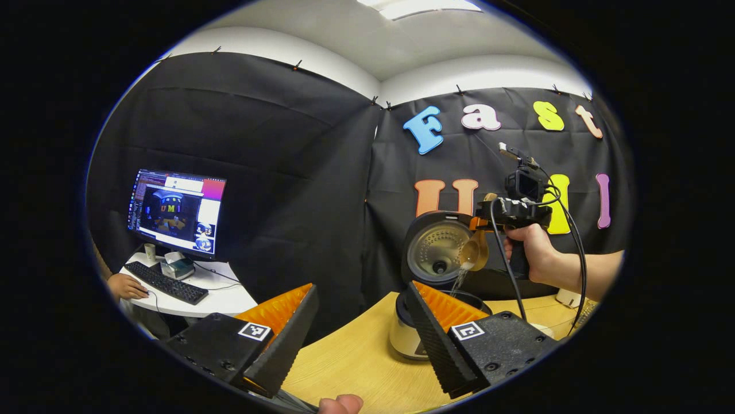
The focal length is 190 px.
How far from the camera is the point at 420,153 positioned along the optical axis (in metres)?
0.962

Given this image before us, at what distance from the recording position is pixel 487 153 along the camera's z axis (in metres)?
0.697

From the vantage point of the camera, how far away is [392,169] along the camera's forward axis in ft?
3.324

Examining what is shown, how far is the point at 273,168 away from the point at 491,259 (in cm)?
102.3

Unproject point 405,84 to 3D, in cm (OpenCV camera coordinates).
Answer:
(44.0, -160.5, 157.8)

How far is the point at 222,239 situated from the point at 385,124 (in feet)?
4.021

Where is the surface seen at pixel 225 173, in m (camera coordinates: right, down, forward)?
(-0.562, -0.160, 0.553)

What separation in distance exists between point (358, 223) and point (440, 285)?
0.627 m

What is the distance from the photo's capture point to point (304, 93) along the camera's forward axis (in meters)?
0.742

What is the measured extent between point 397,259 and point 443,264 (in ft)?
1.490

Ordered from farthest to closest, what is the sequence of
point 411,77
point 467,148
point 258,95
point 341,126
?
point 411,77, point 341,126, point 467,148, point 258,95

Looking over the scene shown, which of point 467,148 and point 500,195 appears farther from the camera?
point 467,148

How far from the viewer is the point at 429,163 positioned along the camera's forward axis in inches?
35.91

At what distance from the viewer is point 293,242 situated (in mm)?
761

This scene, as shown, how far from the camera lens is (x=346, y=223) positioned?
0.945 m

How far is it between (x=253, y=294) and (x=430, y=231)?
0.772m

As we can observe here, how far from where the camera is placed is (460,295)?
380 mm

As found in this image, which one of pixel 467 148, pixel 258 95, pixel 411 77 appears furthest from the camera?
pixel 411 77

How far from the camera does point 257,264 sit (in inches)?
25.39

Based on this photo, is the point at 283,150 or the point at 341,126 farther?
the point at 341,126

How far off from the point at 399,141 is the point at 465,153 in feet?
1.436

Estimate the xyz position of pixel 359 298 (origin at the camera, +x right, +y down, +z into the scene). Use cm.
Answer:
(-4.1, 57.3, 91.4)

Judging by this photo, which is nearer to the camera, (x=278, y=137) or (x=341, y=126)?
(x=278, y=137)
